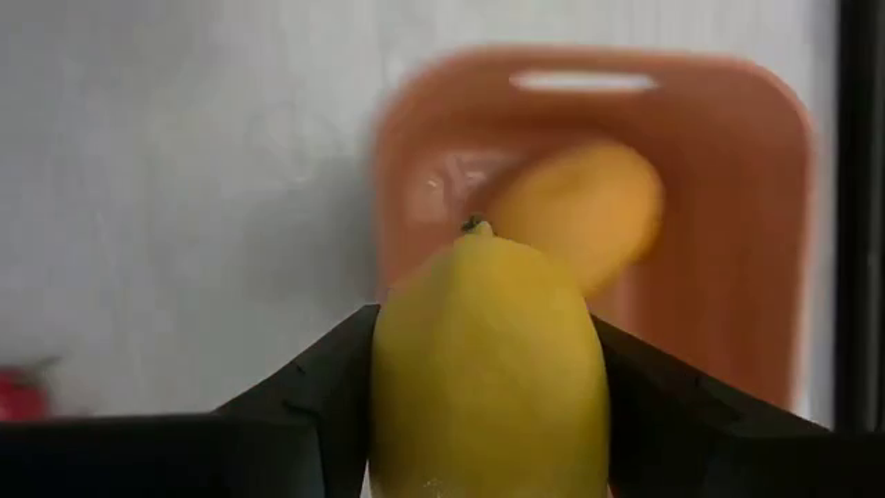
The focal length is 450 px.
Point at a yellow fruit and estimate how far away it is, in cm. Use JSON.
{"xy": [490, 389], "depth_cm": 7.2}
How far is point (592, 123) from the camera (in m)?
0.17
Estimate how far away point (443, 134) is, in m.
0.19
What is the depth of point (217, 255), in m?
0.18
